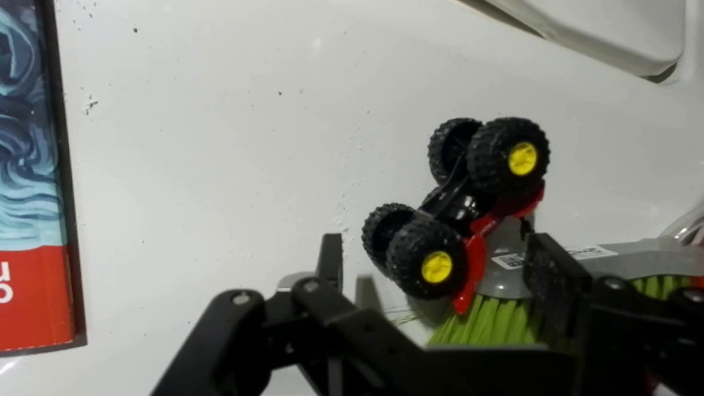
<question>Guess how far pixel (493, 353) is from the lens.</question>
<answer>9.4 cm.</answer>
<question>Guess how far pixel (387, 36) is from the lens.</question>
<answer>19.9 cm.</answer>
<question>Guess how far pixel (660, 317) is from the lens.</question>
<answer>11.1 cm.</answer>
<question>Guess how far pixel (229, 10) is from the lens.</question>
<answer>18.7 cm.</answer>
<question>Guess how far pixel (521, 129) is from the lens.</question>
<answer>15.5 cm.</answer>
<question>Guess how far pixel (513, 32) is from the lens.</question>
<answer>21.0 cm.</answer>
